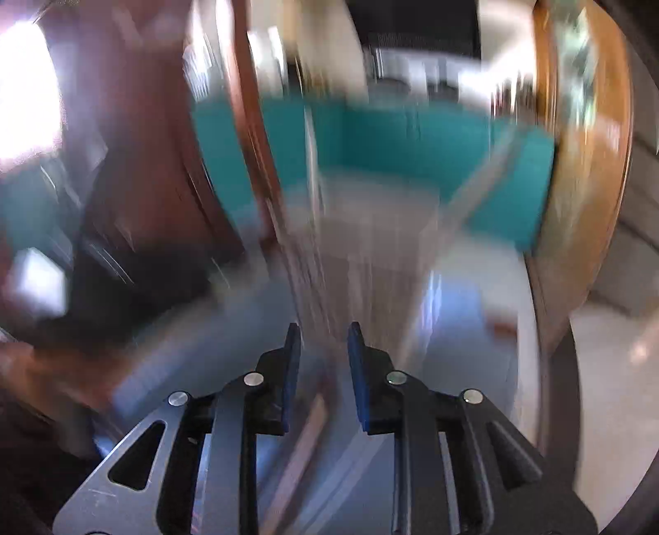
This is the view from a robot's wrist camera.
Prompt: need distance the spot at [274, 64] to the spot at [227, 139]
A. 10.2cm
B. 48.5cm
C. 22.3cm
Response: B

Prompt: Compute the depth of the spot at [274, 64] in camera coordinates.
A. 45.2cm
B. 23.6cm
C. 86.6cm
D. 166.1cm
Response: C

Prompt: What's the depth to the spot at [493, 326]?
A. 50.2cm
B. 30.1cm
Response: B

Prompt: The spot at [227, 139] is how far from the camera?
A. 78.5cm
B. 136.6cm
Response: A

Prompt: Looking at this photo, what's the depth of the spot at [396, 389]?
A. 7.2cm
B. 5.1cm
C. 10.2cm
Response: A

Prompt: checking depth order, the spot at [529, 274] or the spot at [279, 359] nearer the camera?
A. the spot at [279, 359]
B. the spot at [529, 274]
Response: A

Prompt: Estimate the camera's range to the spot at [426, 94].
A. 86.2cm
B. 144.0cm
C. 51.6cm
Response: B

